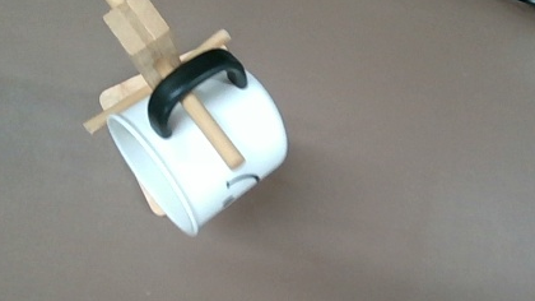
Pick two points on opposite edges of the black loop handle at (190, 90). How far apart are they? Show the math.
Real size ~ 5.8 cm
Edge pixels: (150, 117), (237, 60)
Apparent size = sqrt((237 - 150)**2 + (117 - 60)**2) = 104 px
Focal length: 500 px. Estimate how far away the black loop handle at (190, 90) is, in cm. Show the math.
Depth = focal length * real size / apparent size = 500 * 5.8 / 104 = 27.9 cm
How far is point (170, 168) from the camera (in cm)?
28.8
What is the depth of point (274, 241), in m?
0.591
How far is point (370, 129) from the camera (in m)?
0.608
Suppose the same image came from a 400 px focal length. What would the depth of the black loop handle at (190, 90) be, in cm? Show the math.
Depth = focal length * real size / apparent size = 400 * 5.8 / 104 = 22.3 cm
